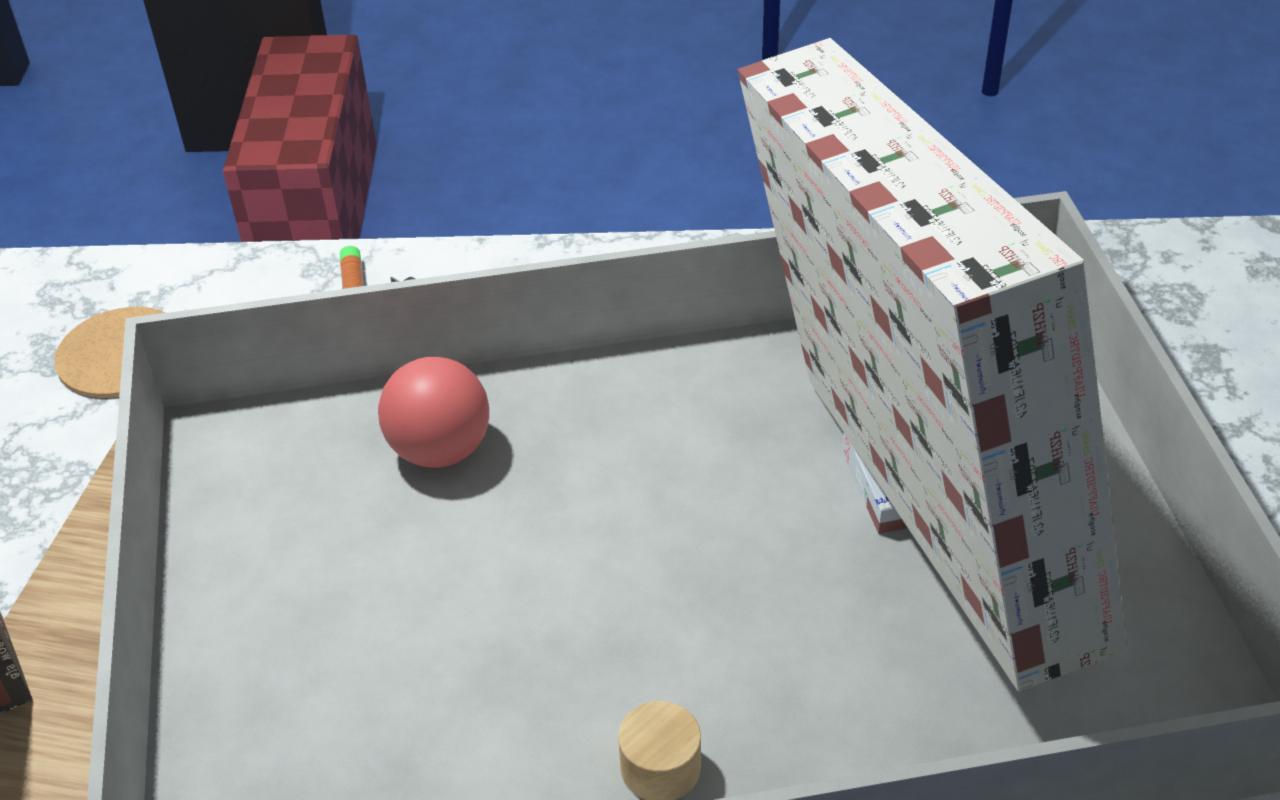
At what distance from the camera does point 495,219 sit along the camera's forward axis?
8.012 feet

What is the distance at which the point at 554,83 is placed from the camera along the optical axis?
270.5 cm

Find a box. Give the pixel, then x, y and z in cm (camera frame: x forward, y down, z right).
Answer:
(946, 355), at (66.1, -1.9, 12.9)

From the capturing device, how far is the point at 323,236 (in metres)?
2.278

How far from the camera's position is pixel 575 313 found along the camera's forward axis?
1.014m

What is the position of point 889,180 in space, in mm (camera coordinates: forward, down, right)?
(728, -101, 115)

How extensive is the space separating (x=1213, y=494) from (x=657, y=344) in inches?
14.15

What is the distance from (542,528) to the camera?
92.7 cm

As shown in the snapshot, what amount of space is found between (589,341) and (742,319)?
0.337ft

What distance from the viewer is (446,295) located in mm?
985

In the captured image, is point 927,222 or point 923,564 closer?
point 927,222

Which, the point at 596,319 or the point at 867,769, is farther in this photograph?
the point at 596,319

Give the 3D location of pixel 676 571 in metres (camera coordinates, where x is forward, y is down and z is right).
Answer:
(0.901, 0.098, 0.021)

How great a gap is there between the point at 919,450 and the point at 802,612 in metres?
0.151

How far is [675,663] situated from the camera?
2.807 feet

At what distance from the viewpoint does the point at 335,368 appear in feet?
3.314

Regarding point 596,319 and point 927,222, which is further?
point 596,319

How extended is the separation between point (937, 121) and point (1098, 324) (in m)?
1.672
